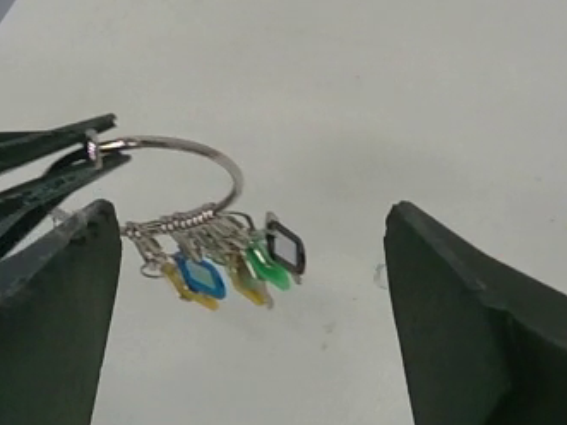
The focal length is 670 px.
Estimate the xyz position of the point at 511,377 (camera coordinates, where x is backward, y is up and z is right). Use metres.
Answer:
(-0.081, -0.019, 0.027)

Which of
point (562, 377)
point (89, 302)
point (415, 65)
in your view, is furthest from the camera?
point (415, 65)

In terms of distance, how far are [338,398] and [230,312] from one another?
10.9 cm

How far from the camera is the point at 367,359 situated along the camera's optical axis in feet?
1.580

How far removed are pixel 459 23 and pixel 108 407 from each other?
428 millimetres

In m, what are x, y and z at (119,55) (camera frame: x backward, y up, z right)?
(-0.698, 0.168, -0.177)

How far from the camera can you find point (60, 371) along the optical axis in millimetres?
107

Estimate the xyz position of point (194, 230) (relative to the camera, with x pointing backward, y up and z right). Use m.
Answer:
(-0.317, -0.008, -0.042)

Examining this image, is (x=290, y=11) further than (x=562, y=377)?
Yes

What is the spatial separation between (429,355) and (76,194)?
57.0 centimetres

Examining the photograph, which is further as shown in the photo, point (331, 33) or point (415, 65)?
point (331, 33)

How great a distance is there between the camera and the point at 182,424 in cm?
51.1

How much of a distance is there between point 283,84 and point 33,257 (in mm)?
513

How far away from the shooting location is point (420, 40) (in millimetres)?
570

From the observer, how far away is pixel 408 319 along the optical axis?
132 millimetres

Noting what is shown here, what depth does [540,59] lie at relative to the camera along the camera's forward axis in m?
0.524

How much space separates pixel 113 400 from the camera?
1.767 ft

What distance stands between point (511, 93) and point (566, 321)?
18.51 inches

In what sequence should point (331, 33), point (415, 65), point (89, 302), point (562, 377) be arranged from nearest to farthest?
point (562, 377) → point (89, 302) → point (415, 65) → point (331, 33)

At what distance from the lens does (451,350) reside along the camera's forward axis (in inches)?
4.13

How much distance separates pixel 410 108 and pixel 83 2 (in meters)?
0.432

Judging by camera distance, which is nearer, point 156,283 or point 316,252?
point 316,252

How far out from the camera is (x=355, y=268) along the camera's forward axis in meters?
0.511
